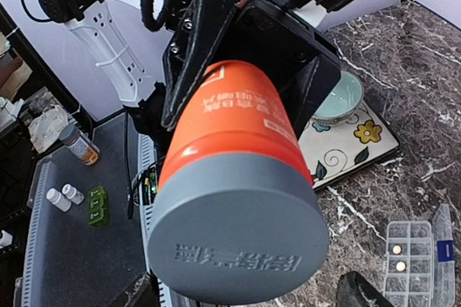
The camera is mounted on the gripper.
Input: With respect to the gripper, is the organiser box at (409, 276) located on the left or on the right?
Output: Right.
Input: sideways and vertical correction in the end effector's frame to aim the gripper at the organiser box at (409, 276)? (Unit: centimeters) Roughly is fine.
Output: 21 centimeters right and 22 centimeters down.
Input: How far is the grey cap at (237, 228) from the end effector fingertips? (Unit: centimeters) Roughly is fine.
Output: About 4 centimeters.
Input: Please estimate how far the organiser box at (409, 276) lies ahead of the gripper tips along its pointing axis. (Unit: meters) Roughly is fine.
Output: About 0.15 meters.
